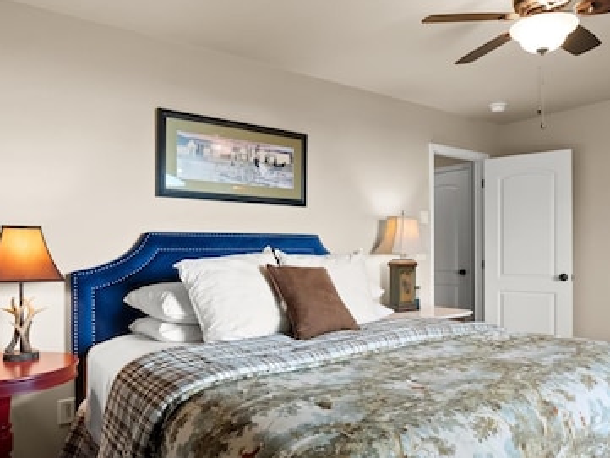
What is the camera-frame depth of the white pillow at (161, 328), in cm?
245.5
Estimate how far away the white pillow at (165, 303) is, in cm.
252.1
